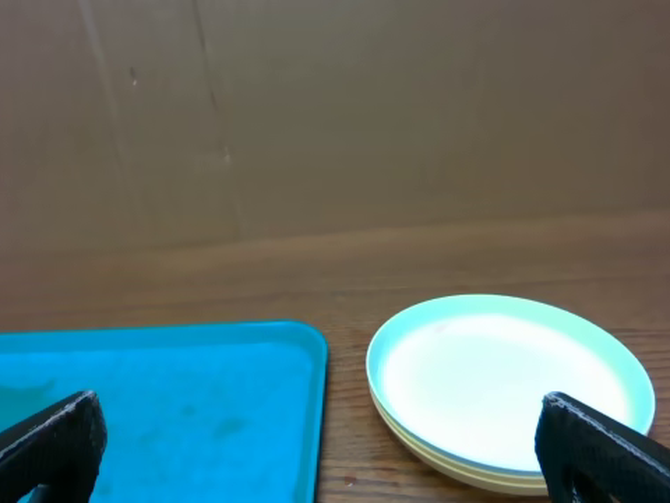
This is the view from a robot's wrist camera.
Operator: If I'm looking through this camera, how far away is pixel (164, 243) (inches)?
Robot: 26 inches
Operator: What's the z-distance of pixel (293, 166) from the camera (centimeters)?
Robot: 60 centimeters
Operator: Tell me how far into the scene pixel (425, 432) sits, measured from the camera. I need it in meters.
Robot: 0.31 meters
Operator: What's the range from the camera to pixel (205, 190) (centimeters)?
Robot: 62 centimeters
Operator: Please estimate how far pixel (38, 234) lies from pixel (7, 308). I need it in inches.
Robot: 6 inches
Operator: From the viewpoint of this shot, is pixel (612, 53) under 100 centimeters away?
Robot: yep
